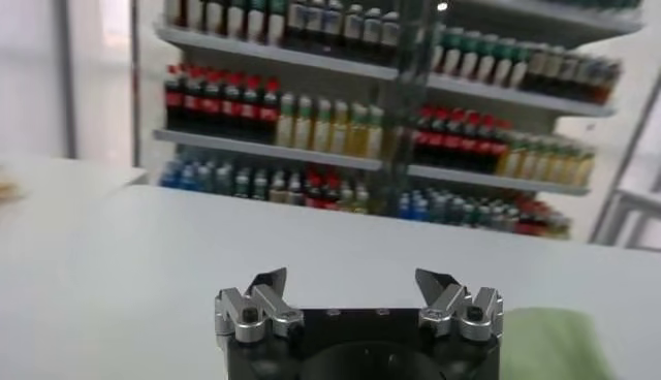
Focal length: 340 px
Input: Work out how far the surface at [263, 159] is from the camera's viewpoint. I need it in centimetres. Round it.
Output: 157 cm
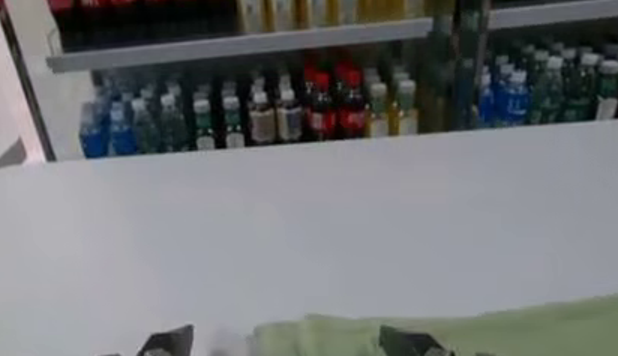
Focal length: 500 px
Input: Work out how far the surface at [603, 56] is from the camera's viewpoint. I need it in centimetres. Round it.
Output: 135 cm
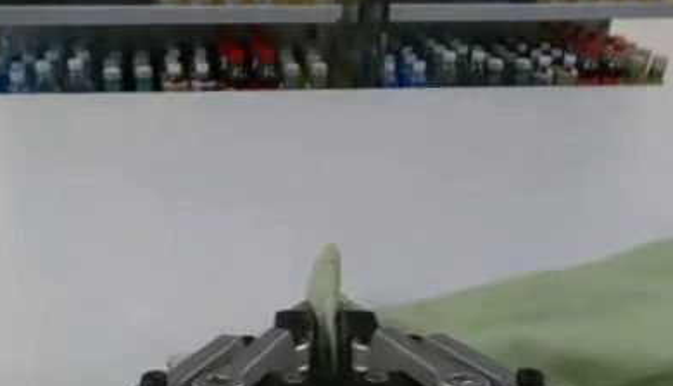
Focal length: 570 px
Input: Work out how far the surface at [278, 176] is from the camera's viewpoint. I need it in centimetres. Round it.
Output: 42 cm
